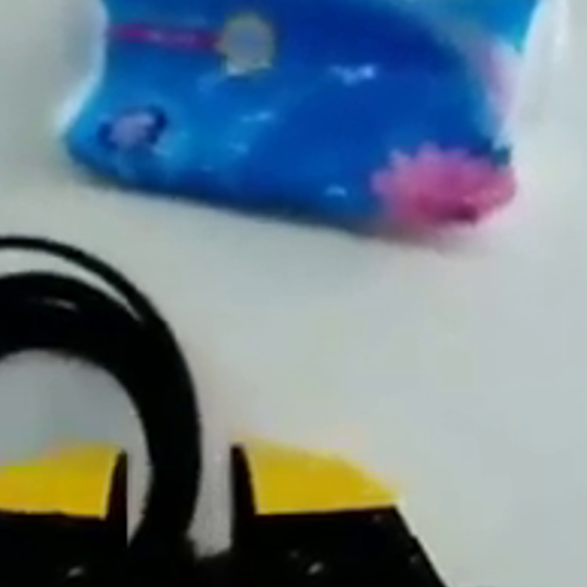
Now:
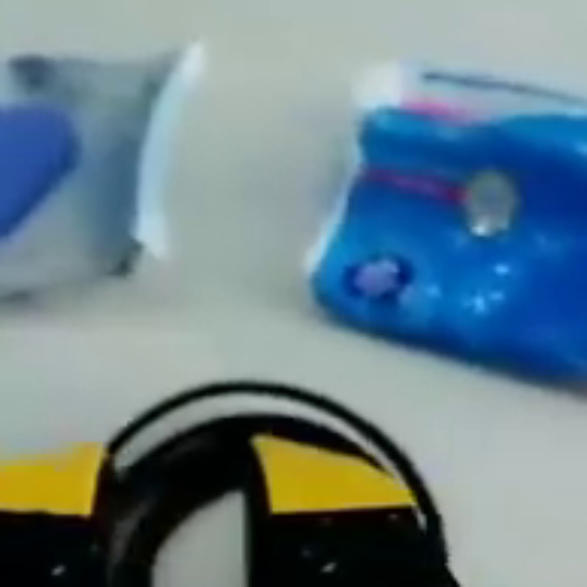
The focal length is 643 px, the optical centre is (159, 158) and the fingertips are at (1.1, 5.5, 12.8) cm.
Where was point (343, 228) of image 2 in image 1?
[100, 89]
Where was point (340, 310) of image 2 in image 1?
[97, 165]
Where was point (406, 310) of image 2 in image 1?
[162, 158]
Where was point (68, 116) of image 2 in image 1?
out of view
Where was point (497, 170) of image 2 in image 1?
[253, 10]
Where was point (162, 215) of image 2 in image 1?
out of view
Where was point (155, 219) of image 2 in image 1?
out of view
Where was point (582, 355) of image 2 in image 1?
[352, 188]
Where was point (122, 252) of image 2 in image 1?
out of view
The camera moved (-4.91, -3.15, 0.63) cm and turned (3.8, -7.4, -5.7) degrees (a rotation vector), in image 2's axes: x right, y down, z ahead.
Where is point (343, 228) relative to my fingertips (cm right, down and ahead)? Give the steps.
Match in image 1: (100, 89)
Lens distortion: small
With the camera's turn undone = (100, 89) rotated by (-3.8, 7.4, 5.7) degrees = (188, 131)
Parallax in x = 188 - 343 = -155 px
Pixels from centre = 188 - 159 = 29 px
Depth = (focal length * move right - pixels from centre * move ahead) / parallax = (643 * (-4.91) - 29 * 0.63) / (-155) = (-3157.13 - 18.27) / (-155) = -3175.4 / (-155) = 20.5 cm
Right of the camera ≈ 6.1 cm
Down from the camera ≈ 2.3 cm
Offset = (right, down, depth) - fingertips = (6.1, 2.3, 20.5) - (1.1, 5.5, 12.8) = (5.0, -3.2, 7.7) cm
Between the fingers? no
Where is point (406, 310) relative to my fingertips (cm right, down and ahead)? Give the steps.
Match in image 1: (162, 158)
Lens distortion: too large to triangulate
Estimated depth ≈ 17.5 cm
Right of the camera ≈ 7.3 cm
Down from the camera ≈ 4.5 cm
Offset = (right, down, depth) - fingertips = (7.3, 4.5, 17.5) - (1.1, 5.5, 12.8) = (6.2, -1.0, 4.7) cm
Between the fingers? no
